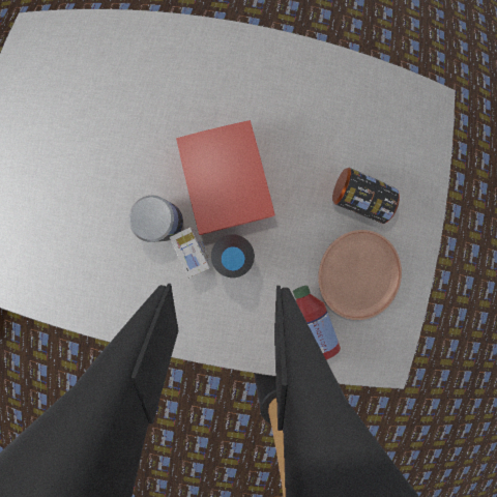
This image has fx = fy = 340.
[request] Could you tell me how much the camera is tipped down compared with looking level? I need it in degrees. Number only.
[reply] 87
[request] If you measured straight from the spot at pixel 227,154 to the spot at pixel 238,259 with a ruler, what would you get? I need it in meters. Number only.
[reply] 0.22
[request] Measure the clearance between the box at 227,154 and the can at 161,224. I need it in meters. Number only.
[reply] 0.03
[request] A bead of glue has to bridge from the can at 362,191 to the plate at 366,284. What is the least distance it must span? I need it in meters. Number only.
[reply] 0.02
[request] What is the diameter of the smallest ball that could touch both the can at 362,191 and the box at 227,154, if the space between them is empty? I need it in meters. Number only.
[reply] 0.11
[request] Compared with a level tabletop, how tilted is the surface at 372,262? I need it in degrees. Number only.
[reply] 0
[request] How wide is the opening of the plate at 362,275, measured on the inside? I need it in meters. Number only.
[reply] 0.17
